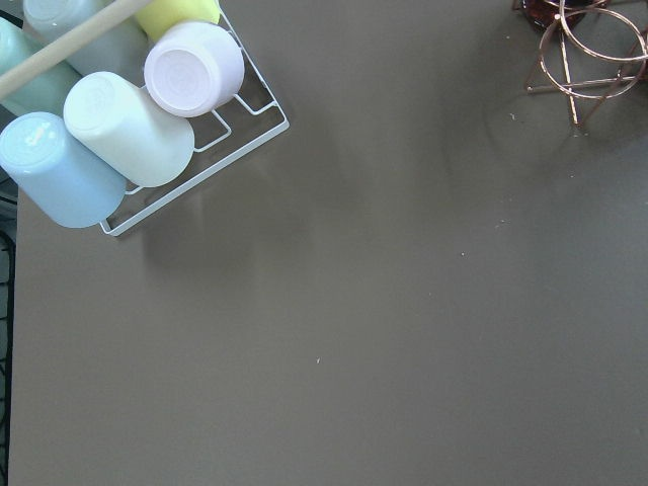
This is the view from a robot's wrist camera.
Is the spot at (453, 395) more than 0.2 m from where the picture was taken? yes
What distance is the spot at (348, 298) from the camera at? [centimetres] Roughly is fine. The range from the camera to the spot at (348, 298) is 46 cm.
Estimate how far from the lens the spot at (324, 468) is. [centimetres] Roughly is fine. Relative to the camera, the spot at (324, 468) sits at a depth of 43 cm.
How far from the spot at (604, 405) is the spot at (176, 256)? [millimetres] From the spot at (176, 256) to the spot at (604, 405) it is 425 mm.
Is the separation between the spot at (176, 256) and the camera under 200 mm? no
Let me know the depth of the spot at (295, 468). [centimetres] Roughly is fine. Relative to the camera, the spot at (295, 468) sits at a depth of 44 cm.
